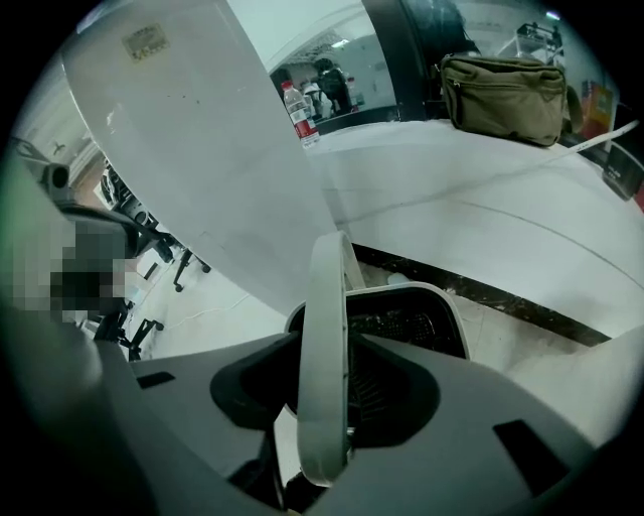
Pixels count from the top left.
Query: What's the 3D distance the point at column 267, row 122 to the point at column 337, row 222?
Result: 32.5 cm
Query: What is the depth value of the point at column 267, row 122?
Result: 19.6 cm
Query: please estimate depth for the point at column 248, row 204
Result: 22.9 cm
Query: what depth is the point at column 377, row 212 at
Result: 34.4 cm
